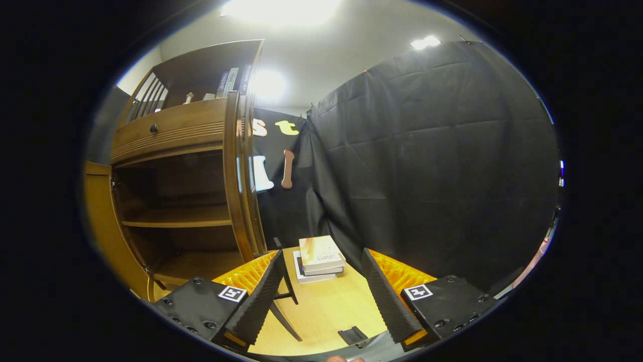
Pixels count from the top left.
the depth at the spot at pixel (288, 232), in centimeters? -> 98.4cm
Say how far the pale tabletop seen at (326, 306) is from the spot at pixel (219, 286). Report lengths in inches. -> 21.8in
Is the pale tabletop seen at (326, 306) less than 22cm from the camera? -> No
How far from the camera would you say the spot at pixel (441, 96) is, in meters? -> 0.463m
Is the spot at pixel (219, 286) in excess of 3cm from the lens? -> Yes
